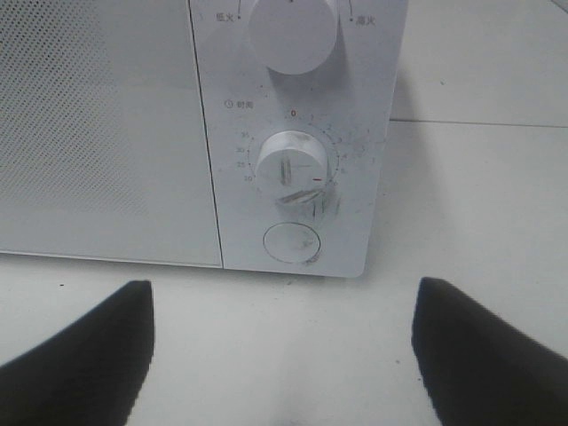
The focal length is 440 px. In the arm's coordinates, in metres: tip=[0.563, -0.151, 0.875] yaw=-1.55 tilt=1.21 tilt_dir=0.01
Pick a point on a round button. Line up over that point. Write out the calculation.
Round button: pixel (292, 242)
Where the gripper would land: below the picture
Offset right in the picture ≈ 0.011 m
Offset up in the picture ≈ 0.119 m
Picture right, in the arm's axes = (cos(yaw), sin(yaw)) = (cos(-1.55), sin(-1.55)) = (0.021, -1.000)
Picture up, in the arm's axes = (-sin(yaw), cos(yaw)) = (1.000, 0.021)
Move = offset right · picture right + offset up · picture up = 0.011 · (0.021, -1.000) + 0.119 · (1.000, 0.021) = (0.119, -0.009) m
New position = tip + move = (0.563, -0.151) + (0.119, -0.009) = (0.682, -0.160) m
Length of the move = √(0.119² + (-0.009)²) = 0.119 m
Lined up to begin with (within 0.02 m)? 0.119 ≥ 0.02, so no
